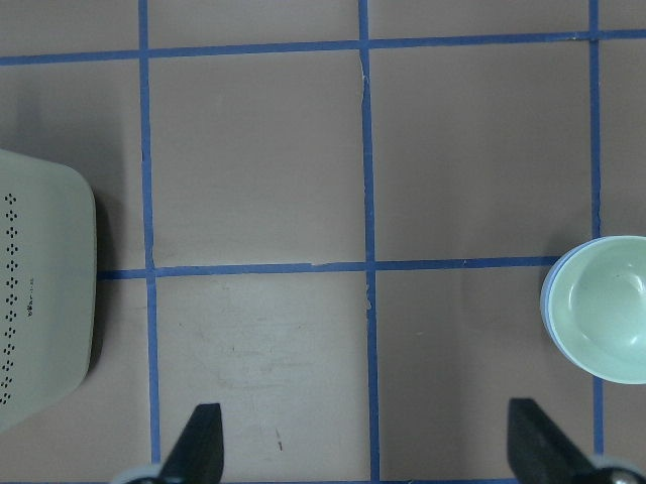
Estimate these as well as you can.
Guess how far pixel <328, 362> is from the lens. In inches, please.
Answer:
Pixel <328, 362> sits about 20.1in away.
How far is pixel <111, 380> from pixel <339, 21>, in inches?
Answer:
Looks like 18.3in.
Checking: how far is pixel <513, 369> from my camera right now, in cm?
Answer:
Around 50.4cm.
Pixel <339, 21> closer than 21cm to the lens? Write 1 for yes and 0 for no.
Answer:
0
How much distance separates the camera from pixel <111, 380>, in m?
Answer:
Estimated at 0.517m.
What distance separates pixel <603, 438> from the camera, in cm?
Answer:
Close to 50.2cm.
